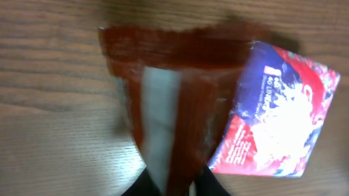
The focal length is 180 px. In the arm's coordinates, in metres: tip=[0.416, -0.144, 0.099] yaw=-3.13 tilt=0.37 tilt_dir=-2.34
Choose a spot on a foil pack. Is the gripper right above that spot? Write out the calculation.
Foil pack: at (278, 113)
Going straight down, the gripper lands at: (149, 109)
Gap right in the picture ≈ 0.106 m
Gap up in the picture ≈ 0.008 m, after correcting for the viewing angle (in raw pixels, the point is below the landing spot)
Picture right, in the arm's axes = (cos(yaw), sin(yaw)) = (cos(-3.13), sin(-3.13)) = (-1.000, -0.012)
Picture up, in the arm's axes = (-sin(yaw), cos(yaw)) = (0.012, -1.000)
Move = gap right * picture right + gap up * picture up = 0.106 * (-1.000, -0.012) + 0.008 * (0.012, -1.000) = (-0.106, -0.009) m
New position = tip + move = (0.416, -0.144) + (-0.106, -0.009) = (0.310, -0.153) m
Length of the move = sqrt((-0.106)^2 + (-0.009)^2) = 0.106 m
Lined up (within 0.02 m)? 0.106 >= 0.02, so no
